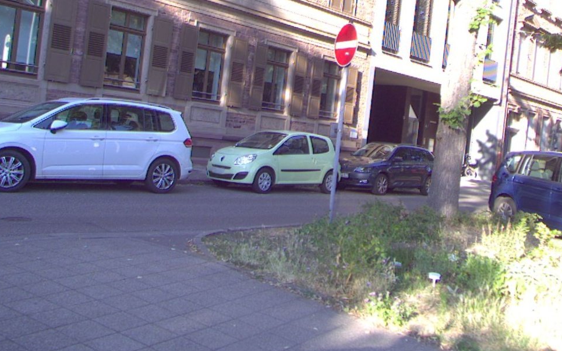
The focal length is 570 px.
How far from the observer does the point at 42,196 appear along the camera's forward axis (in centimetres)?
937

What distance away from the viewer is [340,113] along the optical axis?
2061 cm

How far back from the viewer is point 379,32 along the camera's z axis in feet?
70.6

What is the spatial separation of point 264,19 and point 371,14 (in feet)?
17.9

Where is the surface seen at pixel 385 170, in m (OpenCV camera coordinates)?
(2.92, -0.15, 16.07)

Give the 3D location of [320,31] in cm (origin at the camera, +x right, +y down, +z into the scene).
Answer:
(135, -469, 1911)

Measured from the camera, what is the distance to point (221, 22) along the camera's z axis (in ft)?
53.7

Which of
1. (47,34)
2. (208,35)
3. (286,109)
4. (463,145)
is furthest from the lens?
(286,109)

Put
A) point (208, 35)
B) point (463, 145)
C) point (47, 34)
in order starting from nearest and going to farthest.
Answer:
point (463, 145) < point (47, 34) < point (208, 35)

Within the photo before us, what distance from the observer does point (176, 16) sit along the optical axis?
15383 millimetres

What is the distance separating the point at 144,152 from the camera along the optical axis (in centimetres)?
1073

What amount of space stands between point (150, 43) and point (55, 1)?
8.71ft

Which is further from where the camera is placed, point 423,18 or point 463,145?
point 423,18

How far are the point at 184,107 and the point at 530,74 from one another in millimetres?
23051

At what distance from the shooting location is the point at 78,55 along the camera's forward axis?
1368cm

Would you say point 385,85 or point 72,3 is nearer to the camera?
point 72,3

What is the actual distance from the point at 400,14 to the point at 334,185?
10649mm

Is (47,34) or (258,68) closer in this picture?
(47,34)

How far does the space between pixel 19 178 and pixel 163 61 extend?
6.75 metres

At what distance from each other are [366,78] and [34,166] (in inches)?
563

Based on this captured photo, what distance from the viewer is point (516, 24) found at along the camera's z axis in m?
29.4

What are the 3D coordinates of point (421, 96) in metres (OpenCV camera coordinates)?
(7.27, -3.92, 29.31)

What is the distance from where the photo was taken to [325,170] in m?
14.6
